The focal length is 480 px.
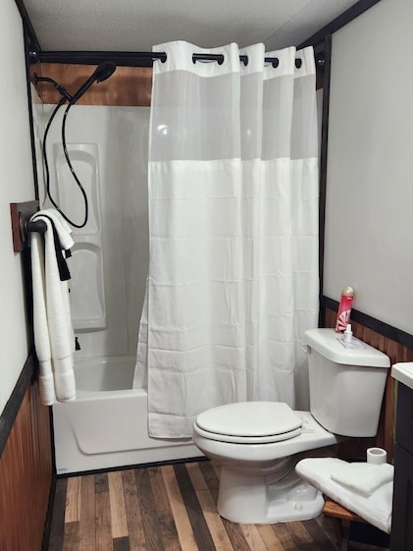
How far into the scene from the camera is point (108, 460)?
2492 millimetres

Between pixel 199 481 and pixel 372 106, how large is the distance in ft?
6.41

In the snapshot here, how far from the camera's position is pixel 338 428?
2019mm

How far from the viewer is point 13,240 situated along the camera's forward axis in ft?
5.05

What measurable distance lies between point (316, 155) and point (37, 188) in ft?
4.50

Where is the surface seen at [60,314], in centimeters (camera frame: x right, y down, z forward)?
(-55, 15, 176)

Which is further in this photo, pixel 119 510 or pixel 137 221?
pixel 137 221

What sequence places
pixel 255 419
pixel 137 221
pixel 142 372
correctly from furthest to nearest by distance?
pixel 137 221
pixel 142 372
pixel 255 419

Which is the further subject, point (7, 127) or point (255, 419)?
point (255, 419)

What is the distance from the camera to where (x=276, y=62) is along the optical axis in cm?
231

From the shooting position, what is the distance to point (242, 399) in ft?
7.80

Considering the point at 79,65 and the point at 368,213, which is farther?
the point at 79,65

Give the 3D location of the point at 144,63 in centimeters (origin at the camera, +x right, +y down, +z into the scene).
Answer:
(-30, -104, 238)

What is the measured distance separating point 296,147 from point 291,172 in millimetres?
119

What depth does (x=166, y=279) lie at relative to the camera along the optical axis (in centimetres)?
227

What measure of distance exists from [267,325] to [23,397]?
4.22 ft

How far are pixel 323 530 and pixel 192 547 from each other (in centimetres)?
58

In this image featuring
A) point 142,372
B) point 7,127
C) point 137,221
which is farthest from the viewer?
point 137,221

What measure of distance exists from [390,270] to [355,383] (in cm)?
48

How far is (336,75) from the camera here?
229 cm

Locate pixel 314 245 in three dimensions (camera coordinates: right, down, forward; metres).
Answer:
(0.54, -0.15, 2.41)

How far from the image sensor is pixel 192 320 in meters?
2.32

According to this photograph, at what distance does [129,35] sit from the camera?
2.42 m
